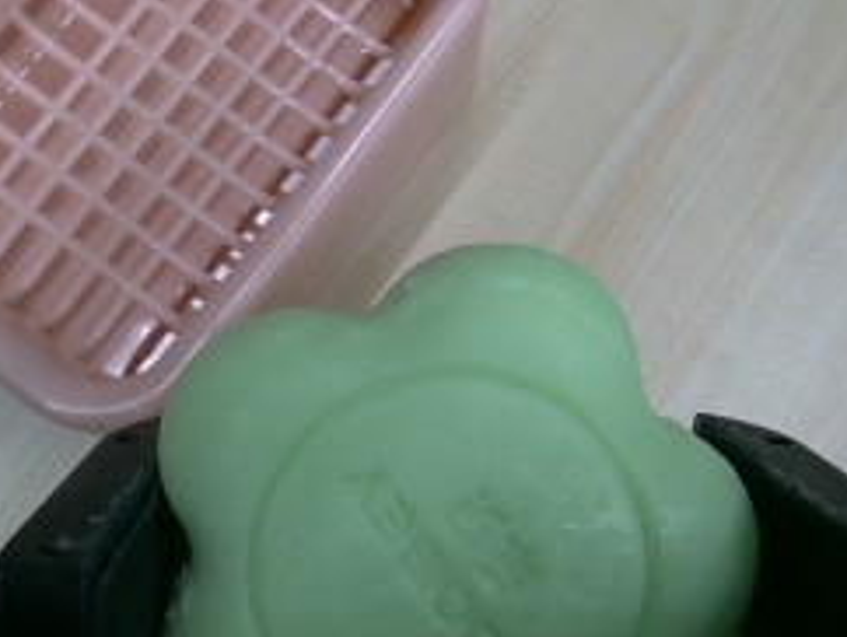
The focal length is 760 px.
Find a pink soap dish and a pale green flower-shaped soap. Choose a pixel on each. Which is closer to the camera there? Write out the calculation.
Pink soap dish: at (92, 162), depth ≈ 15.4 cm
Pale green flower-shaped soap: at (474, 533), depth ≈ 6.9 cm
Comparison: 6.9 < 15.4
Closer to the camera: pale green flower-shaped soap
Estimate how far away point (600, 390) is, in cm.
7.2
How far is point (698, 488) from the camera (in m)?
0.075
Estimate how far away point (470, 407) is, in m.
0.070
